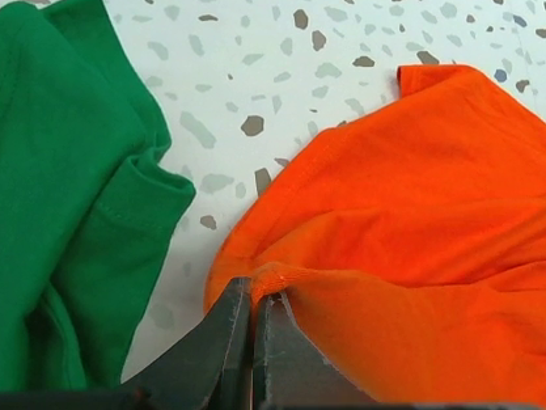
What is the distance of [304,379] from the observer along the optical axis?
0.078 metres

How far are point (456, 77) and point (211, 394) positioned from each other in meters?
0.385

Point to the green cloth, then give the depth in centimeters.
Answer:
(28,190), 18.0 centimeters

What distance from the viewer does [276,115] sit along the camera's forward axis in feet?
1.187

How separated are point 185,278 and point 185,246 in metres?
0.019

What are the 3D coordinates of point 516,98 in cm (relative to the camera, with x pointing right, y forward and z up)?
(21.0, 43.3, 9.1)

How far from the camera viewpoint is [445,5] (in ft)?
1.506

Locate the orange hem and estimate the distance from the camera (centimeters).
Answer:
(486, 229), 35.2 centimeters

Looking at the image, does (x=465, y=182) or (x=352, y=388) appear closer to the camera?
(x=352, y=388)

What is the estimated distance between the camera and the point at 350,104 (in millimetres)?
383

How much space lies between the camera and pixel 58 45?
0.190m

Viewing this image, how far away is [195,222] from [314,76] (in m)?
0.151

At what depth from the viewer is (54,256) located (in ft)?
0.535

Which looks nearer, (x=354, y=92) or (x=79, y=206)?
(x=79, y=206)

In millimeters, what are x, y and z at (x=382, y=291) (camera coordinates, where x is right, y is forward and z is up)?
(65, 299, -51)

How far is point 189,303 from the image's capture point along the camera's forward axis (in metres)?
0.294

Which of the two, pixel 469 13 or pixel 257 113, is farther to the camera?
pixel 469 13

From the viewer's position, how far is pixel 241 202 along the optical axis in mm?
328

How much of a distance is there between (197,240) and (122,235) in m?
0.138
